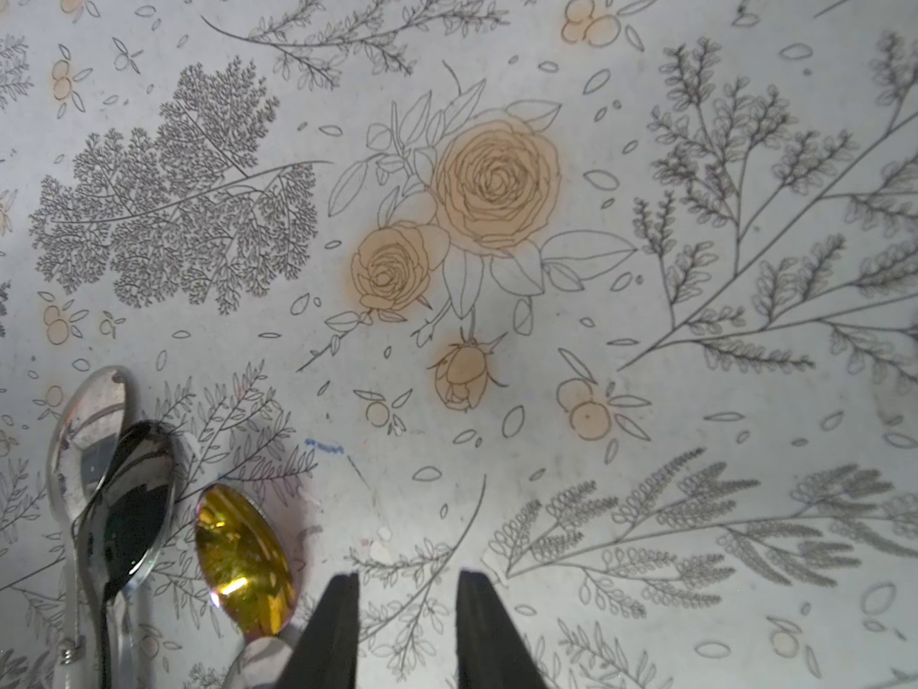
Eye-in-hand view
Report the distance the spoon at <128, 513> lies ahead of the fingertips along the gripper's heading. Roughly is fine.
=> 2 in.
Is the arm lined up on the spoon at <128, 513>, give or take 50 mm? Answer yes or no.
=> No.
